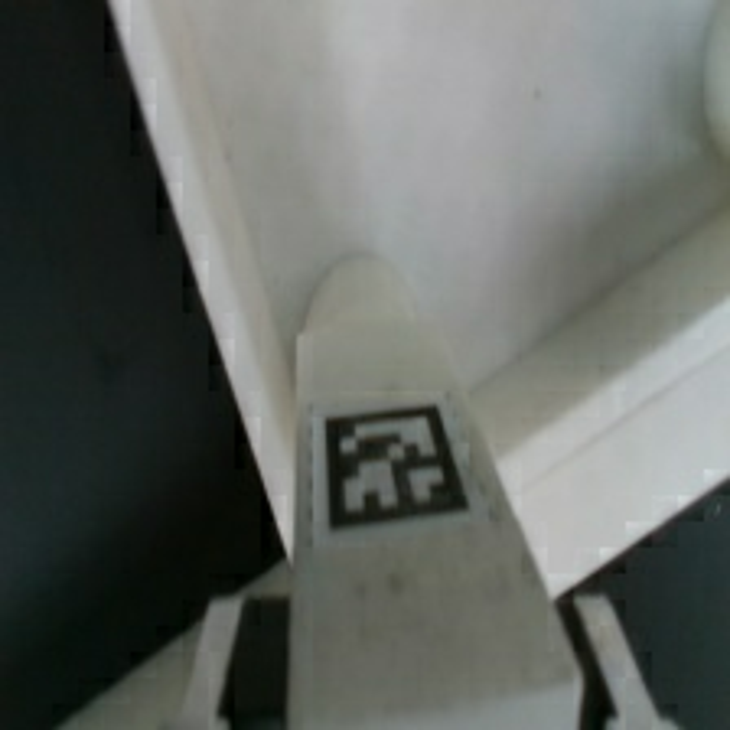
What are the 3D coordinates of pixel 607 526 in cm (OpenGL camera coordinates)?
(5.9, -2.3, -12.8)

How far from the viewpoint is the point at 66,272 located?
0.440 ft

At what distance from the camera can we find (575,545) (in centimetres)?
12.9

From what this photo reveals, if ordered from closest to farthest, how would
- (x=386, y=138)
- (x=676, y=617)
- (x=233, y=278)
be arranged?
(x=233, y=278) < (x=386, y=138) < (x=676, y=617)

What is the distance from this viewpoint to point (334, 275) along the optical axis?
0.441 ft

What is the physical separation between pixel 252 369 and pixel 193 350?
3.4cm

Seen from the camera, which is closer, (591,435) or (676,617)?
(591,435)

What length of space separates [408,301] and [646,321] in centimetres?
5.9

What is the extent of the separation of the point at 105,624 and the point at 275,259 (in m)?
0.083

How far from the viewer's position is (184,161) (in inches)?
4.11

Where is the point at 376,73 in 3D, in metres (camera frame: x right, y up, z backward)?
(0.002, 0.040, -0.128)

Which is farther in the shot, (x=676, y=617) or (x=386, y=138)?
(x=676, y=617)

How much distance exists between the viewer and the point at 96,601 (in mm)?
154

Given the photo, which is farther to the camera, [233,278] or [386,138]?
[386,138]

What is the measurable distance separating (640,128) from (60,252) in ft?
0.497

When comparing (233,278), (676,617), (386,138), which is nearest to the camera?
(233,278)

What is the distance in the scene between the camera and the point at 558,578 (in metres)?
0.130

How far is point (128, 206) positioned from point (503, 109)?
97mm

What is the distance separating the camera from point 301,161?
13.1 centimetres

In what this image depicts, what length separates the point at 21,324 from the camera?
136 millimetres

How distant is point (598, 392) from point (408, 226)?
5.2 cm

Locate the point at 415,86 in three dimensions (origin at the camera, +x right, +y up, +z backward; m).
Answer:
(0.011, 0.039, -0.130)

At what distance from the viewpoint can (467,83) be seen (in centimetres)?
13.0
